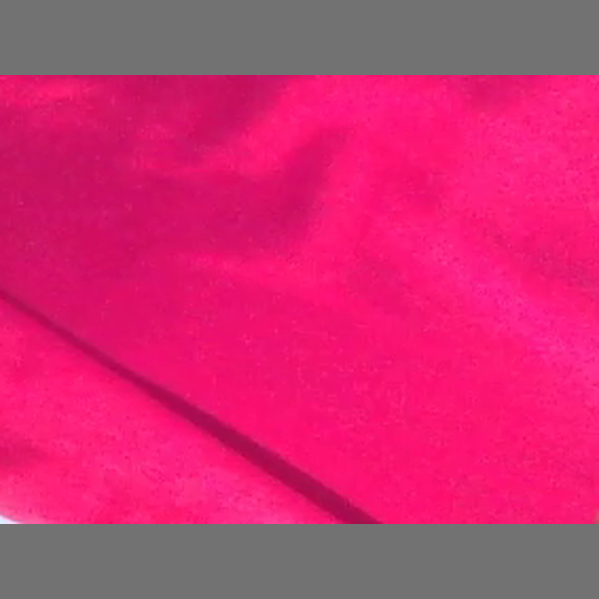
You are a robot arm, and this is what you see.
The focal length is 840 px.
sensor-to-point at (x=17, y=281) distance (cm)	20.9
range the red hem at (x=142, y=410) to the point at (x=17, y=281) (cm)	4.8
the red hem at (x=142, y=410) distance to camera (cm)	22.5
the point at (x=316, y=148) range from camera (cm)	25.6
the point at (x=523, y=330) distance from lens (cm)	29.7
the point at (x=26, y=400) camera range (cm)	20.8
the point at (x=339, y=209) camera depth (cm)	26.0
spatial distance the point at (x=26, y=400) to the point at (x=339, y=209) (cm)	11.1
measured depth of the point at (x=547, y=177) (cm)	30.5
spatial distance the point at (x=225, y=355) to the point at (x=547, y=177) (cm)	13.9
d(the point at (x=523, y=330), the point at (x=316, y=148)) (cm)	9.8
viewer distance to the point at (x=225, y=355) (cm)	24.0
